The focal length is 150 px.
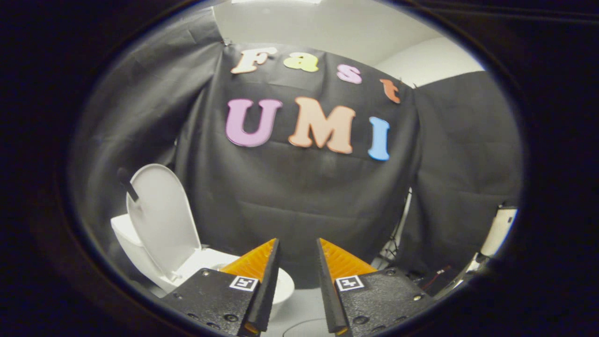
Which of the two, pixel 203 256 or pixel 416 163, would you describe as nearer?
pixel 203 256

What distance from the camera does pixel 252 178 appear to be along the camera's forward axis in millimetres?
655

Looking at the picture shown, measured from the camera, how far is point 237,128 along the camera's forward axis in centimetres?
64.6

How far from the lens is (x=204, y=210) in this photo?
61.8cm

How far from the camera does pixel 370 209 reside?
0.741 meters

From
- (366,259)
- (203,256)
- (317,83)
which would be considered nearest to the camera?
(203,256)

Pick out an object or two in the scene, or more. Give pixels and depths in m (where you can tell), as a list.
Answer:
- toilet (140,252)
- bowl (282,285)
- small dark handle (127,183)
- black cloth wall (300,201): 0.691 m
- tank (122,229)

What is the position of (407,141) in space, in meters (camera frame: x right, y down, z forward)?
(0.658, -0.222, 0.767)

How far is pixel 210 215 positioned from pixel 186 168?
304 millimetres

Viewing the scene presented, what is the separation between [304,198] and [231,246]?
0.501 meters

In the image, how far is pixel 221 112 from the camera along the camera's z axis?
0.629 m

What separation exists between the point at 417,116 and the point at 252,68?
1.153 m

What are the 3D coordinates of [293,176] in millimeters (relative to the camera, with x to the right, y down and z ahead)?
(-48, 26, 688)

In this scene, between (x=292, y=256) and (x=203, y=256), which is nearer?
(x=203, y=256)

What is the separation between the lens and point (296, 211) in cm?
68.8

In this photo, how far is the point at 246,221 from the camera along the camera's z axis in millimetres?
652

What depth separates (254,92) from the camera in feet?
2.117

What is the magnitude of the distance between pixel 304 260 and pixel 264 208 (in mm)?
410
